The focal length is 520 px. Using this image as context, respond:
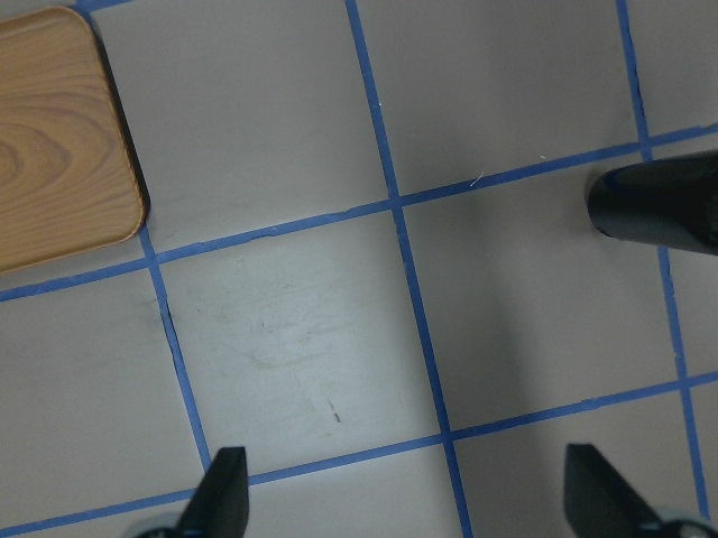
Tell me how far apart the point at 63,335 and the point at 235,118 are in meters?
0.271

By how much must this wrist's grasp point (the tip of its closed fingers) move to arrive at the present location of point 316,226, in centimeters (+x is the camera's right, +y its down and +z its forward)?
(-5.7, -9.8, 33.6)

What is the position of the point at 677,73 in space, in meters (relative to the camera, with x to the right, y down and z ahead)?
(0.291, -0.181, 0.480)

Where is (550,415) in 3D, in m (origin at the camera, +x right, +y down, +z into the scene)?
(0.186, 0.147, 0.517)

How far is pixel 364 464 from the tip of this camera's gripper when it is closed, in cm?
38.8

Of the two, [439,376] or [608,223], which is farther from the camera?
[439,376]

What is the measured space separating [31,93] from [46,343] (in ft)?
0.783

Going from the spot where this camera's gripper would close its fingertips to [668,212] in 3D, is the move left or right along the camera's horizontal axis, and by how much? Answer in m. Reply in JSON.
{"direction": "right", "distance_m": 0.200}

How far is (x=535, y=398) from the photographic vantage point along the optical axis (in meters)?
0.515

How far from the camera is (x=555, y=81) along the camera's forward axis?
1.578ft

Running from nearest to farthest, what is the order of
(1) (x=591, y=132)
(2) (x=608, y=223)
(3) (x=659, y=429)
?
(2) (x=608, y=223), (1) (x=591, y=132), (3) (x=659, y=429)

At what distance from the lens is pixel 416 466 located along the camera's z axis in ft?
1.714

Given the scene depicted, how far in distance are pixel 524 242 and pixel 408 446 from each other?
0.232 m

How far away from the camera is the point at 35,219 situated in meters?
0.493

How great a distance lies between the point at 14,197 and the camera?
1.610 feet

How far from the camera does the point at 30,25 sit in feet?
1.552

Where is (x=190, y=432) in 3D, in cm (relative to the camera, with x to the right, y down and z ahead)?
(-17.4, 16.4, 51.9)

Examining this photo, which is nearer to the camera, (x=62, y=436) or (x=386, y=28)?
(x=386, y=28)

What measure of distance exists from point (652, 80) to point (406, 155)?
0.782 feet

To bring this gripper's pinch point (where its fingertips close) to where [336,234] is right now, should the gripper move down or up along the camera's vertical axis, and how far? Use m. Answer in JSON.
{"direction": "up", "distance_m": 0.090}

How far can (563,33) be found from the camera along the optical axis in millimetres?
476

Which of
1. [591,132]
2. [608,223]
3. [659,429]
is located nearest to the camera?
[608,223]

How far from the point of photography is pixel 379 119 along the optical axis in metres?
0.485

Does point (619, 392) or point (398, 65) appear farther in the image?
point (619, 392)

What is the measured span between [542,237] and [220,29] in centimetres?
35.8

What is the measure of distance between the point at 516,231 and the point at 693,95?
206 millimetres

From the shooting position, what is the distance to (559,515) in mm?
528
